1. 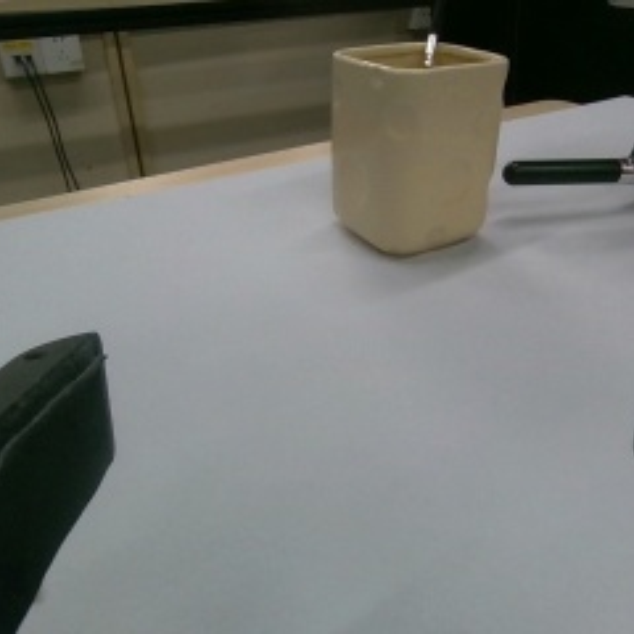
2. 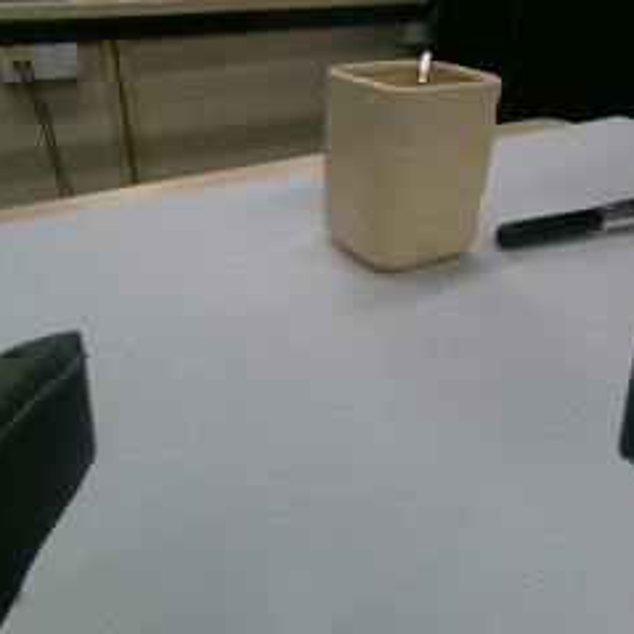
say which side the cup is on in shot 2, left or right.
right
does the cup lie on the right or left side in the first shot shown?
right
